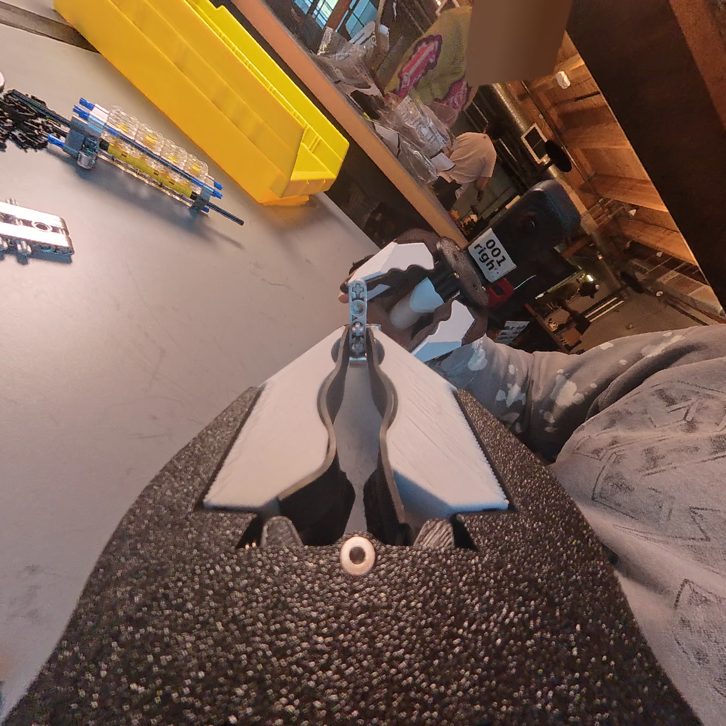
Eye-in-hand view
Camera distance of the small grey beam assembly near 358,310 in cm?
13.0 cm.
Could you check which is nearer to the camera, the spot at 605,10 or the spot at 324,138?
The spot at 324,138.
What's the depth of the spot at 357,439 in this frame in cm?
25.4 cm.
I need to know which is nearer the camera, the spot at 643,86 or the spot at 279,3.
The spot at 279,3.
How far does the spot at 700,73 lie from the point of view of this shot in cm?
264.8 cm.
